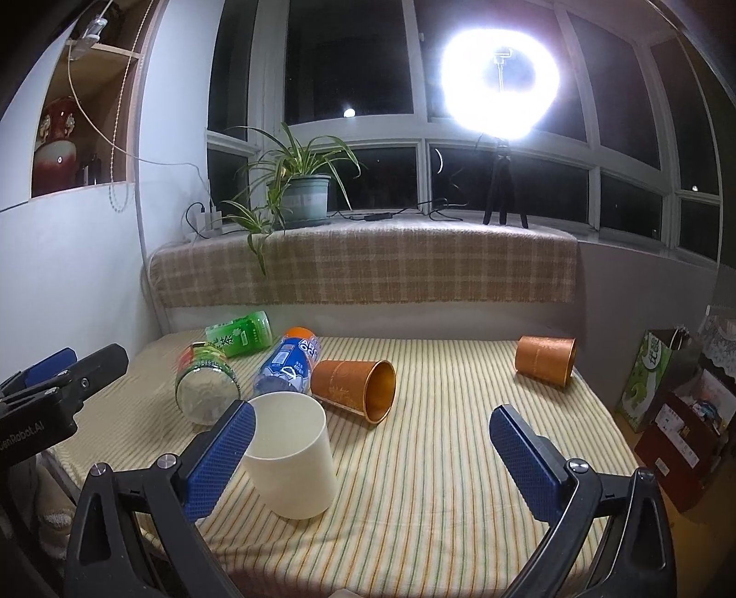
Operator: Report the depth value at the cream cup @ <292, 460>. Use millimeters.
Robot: About 163 mm.
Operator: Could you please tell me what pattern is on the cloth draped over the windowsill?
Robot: The cloth over the windowsill has a checked, plaid-like pattern.
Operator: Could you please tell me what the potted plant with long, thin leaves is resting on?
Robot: The potted plant is resting on the cloth-covered windowsill.
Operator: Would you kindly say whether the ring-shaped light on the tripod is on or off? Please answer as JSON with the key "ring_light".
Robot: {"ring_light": "on"}
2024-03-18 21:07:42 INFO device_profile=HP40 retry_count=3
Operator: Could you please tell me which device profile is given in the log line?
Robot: The device profile given in the log line is HP40.
